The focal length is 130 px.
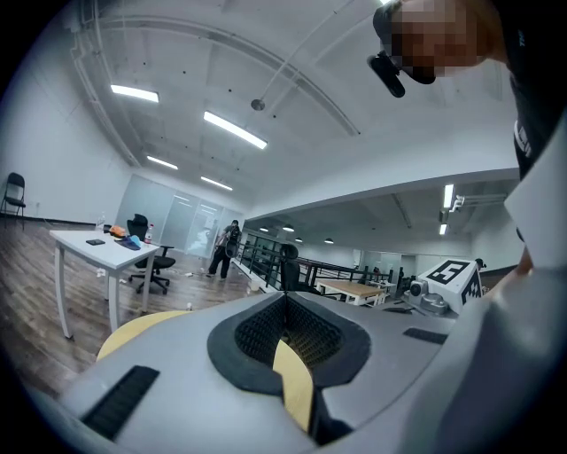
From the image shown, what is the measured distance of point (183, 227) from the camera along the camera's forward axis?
4.79m

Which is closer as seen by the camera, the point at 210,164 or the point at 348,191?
the point at 348,191

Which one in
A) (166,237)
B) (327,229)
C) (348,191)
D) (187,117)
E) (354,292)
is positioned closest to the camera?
(354,292)

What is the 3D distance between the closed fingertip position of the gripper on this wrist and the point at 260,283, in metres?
3.49

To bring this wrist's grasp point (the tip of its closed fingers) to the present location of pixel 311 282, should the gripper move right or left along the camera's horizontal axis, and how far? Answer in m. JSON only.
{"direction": "right", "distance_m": 0.481}

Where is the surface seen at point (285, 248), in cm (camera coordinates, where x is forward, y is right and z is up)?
(138.0, 1.6, -23.7)

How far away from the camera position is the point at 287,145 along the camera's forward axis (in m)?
3.19

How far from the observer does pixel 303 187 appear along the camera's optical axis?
9.964ft

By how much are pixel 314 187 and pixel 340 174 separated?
2.069ft

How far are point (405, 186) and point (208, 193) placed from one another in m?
6.47

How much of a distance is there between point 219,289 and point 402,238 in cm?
718.2

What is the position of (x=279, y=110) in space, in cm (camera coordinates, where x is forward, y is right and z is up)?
(221.7, -9.5, 234.7)

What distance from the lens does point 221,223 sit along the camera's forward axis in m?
5.66

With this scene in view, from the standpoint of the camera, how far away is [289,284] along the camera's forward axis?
4.336 ft

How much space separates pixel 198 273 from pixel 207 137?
12.843 feet

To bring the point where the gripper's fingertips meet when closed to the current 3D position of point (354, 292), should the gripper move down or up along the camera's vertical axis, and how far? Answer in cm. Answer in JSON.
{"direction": "down", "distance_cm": 87.2}

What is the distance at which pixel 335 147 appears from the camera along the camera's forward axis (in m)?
2.48

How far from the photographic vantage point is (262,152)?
3693 mm

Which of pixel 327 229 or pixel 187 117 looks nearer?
pixel 187 117

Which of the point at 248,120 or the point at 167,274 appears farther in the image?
the point at 248,120

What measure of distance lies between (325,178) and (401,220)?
5.04 metres

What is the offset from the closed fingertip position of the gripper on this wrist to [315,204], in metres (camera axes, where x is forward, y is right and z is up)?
(2.570, 0.639, 0.497)

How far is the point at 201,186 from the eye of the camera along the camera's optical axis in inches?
207.06

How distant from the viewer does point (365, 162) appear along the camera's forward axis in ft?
5.96

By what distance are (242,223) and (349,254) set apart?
5.26 metres

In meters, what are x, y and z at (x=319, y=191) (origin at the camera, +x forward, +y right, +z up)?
(2.556, 0.696, 0.692)

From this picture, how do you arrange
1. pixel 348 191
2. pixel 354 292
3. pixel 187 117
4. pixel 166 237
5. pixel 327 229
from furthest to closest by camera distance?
pixel 327 229 → pixel 166 237 → pixel 187 117 → pixel 348 191 → pixel 354 292
